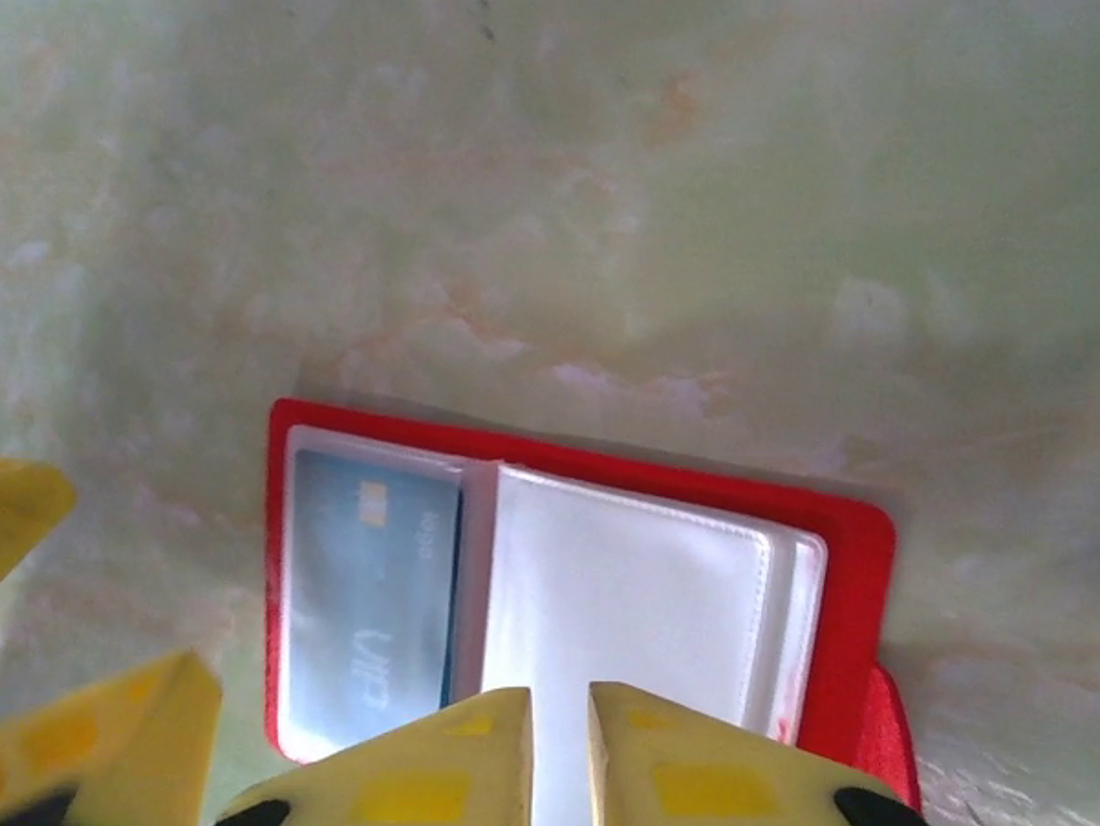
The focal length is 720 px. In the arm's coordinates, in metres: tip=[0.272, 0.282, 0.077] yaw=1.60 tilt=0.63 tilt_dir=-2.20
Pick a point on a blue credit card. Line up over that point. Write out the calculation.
Blue credit card: at (372, 530)
Spot straight below the gripper: (706, 601)
Offset right in the image ~ -0.084 m
Offset up in the image ~ 0.010 m
Image right, in the arm's axes = (cos(yaw), sin(yaw)) = (cos(1.60), sin(1.60)) = (-0.029, 1.000)
Image up, in the arm's axes = (-sin(yaw), cos(yaw)) = (-1.000, -0.029)
Move = offset right * image right + offset up * image up = -0.084 * (-0.029, 1.000) + 0.010 * (-1.000, -0.029) = (-0.008, -0.084) m
Goal = tip + move = (0.272, 0.282) + (-0.008, -0.084) = (0.264, 0.198) m
Length of the move = sqrt((-0.008)**2 + (-0.084)**2) = 0.084 m
Lined up before the move (within 0.02 m)? 0.084 >= 0.02, so no
